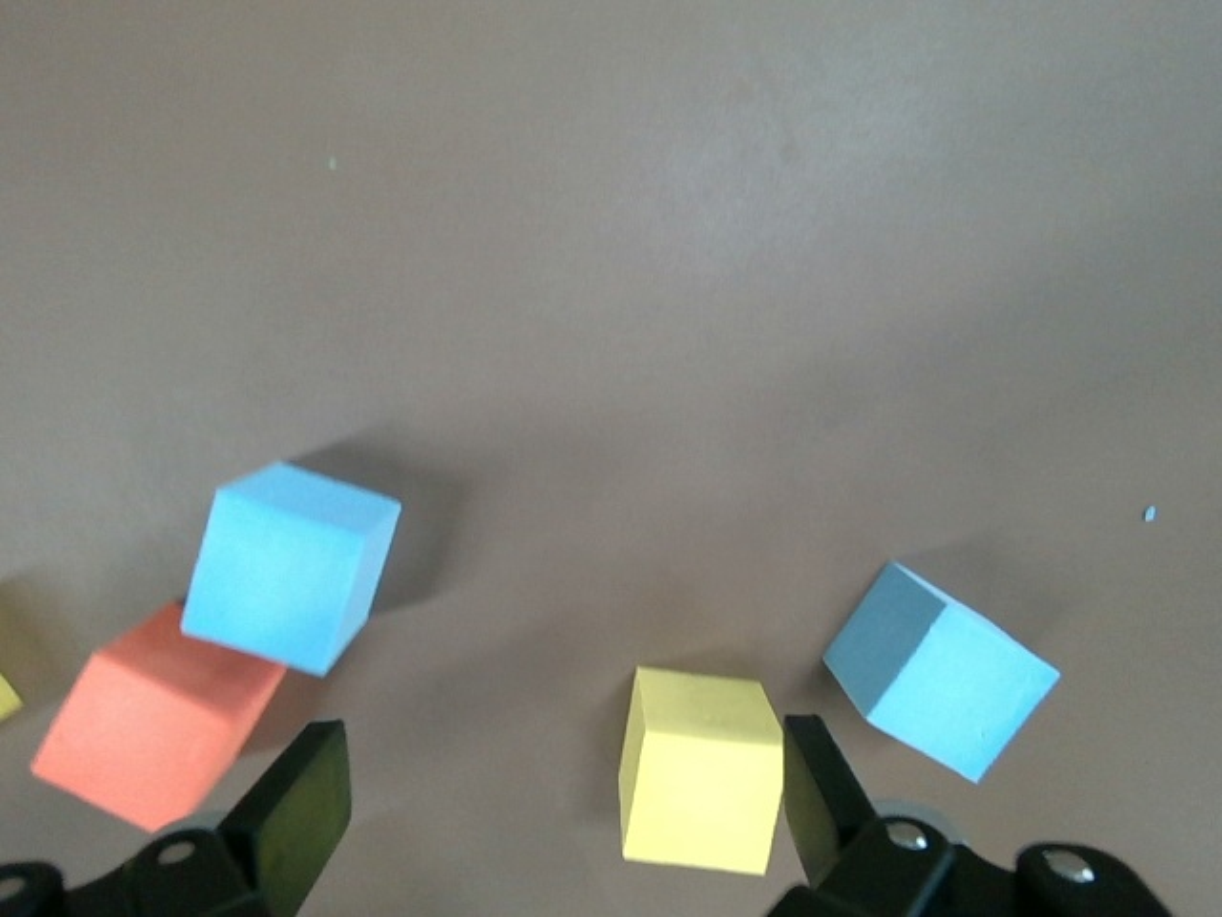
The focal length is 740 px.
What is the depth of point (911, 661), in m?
0.303
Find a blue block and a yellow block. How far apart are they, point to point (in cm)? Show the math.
Blue block: pixel (940, 669), depth: about 30.3 cm
Yellow block: pixel (703, 768), depth: about 30.6 cm
Gap across the image: about 10.6 cm
Depth gap = 30.6 - 30.3 = 0.3 cm
Straight-line distance = sqrt(gap across the image^2 + depth gap^2) = sqrt(10.6^2 + 0.3^2) = 10.6 cm
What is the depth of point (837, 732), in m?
0.370
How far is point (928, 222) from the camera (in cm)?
32.7
